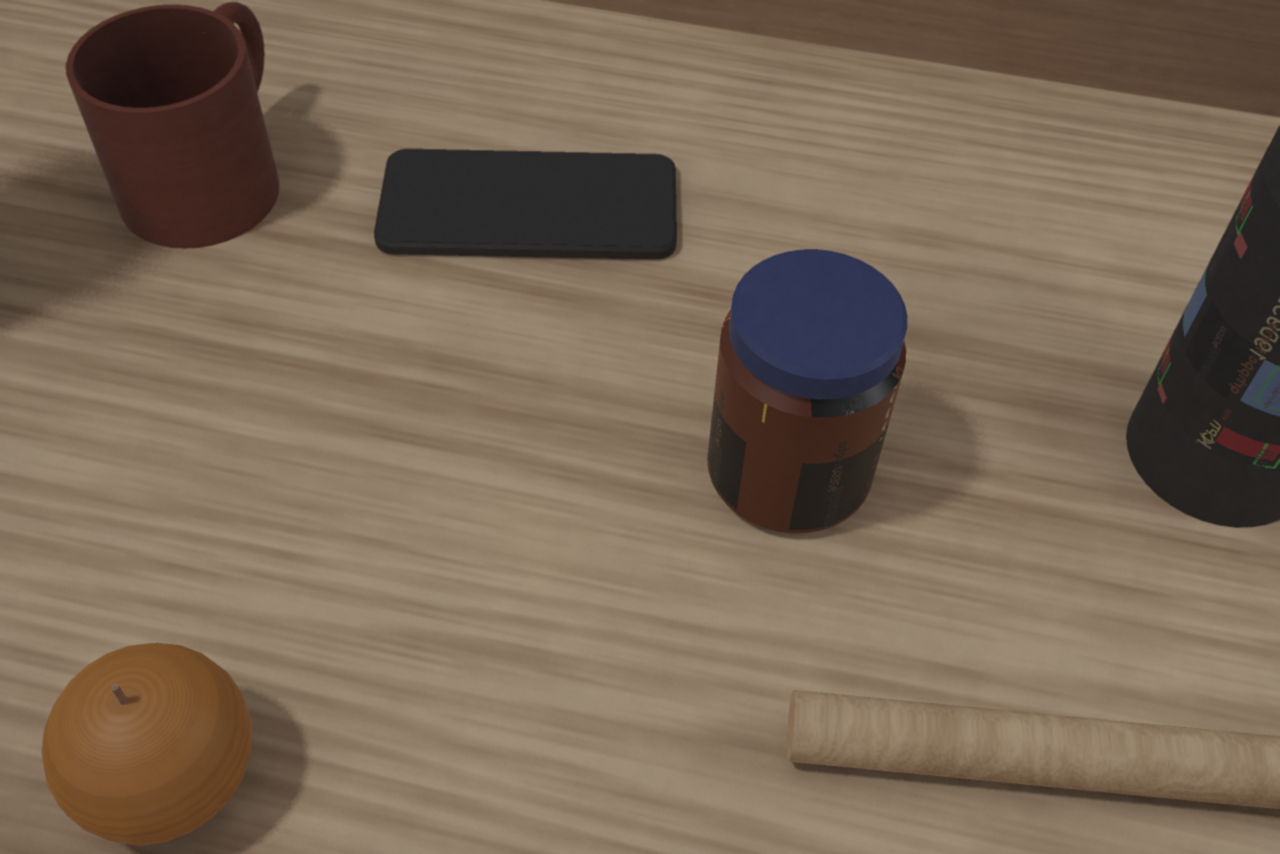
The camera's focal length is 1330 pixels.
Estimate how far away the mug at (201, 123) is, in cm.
57.3
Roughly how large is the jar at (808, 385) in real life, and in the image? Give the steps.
Actual size ≈ 11.2 cm
Edges: (792, 532), (823, 250)
Size in pixels = sqrt((823 - 792)^2 + (532 - 250)^2) = 284 px
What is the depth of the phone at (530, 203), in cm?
64.3
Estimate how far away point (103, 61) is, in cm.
61.1
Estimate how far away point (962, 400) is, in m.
0.584
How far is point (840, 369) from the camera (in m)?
0.460
